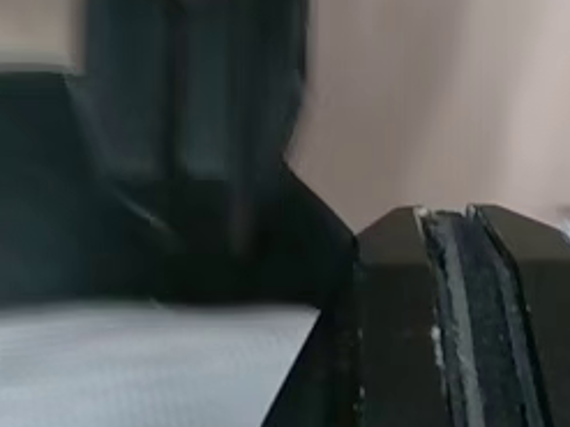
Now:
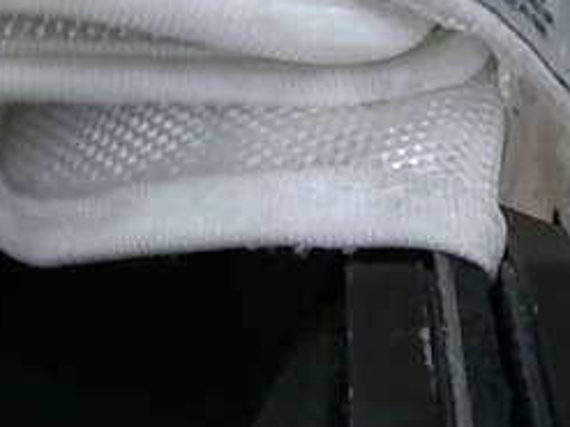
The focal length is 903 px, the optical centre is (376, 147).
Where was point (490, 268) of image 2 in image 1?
on the gripper
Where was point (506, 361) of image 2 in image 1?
on the gripper
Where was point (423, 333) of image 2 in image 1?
on the gripper
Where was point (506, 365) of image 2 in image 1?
on the gripper
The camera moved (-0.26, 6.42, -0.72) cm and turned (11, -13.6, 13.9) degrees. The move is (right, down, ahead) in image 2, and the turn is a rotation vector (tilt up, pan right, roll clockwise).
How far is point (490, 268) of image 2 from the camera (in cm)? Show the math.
Same point in image 1: it moves with the camera, so can't triangulate
Depth by eye ≈ 7.6 cm
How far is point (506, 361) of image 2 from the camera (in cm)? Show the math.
Same point in image 1: it moves with the camera, so can't triangulate
Depth by eye ≈ 6.5 cm
